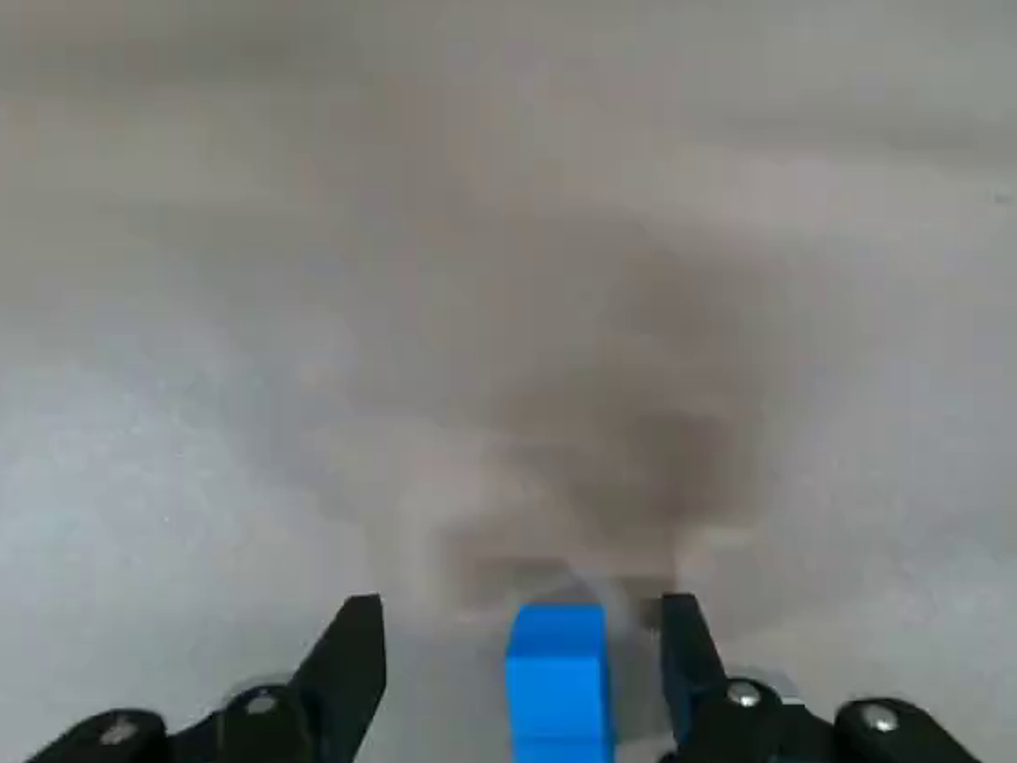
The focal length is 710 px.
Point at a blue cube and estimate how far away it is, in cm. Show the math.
Location: (558, 683)
Endpoints: (553, 606), (561, 740)
Span in pixels = √((561 − 553)² + (740 − 606)²) = 134 px
Real span ≈ 2.6 cm
Distance = focal length × real span ÷ span in pixels = 710 × 2.6 ÷ 134 = 13.8 cm
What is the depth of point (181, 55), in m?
0.142
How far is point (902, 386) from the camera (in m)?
0.140
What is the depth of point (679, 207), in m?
0.137
